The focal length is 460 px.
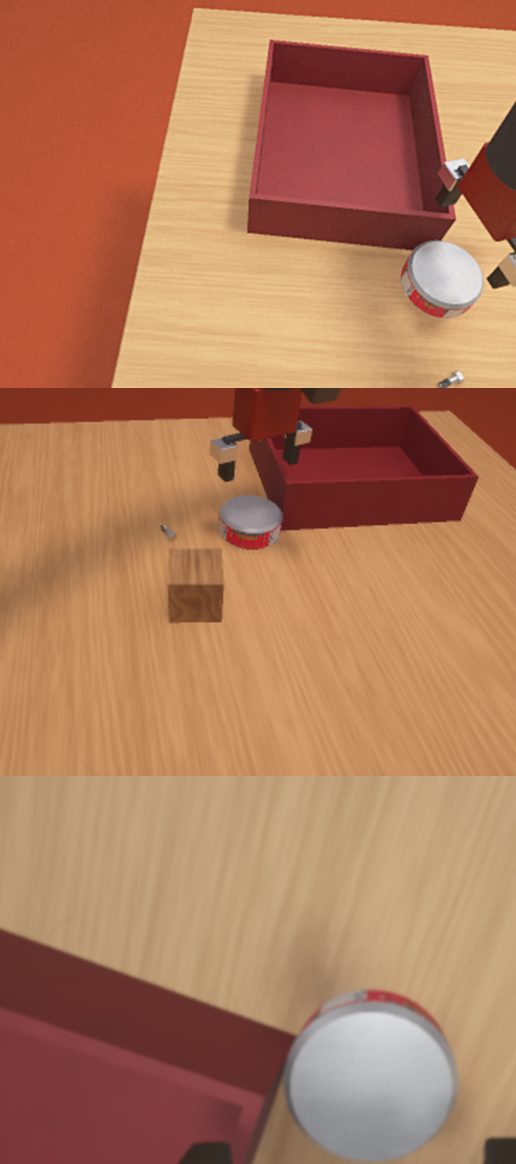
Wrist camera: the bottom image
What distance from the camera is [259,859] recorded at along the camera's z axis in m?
0.235

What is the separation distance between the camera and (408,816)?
214mm

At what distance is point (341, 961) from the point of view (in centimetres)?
23.3

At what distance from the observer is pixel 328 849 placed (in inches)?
8.89

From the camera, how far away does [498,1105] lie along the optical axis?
0.733ft

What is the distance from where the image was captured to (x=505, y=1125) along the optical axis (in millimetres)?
224

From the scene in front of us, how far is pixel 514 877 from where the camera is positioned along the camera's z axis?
0.671 ft

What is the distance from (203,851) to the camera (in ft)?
0.791

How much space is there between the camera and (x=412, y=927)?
0.725 ft
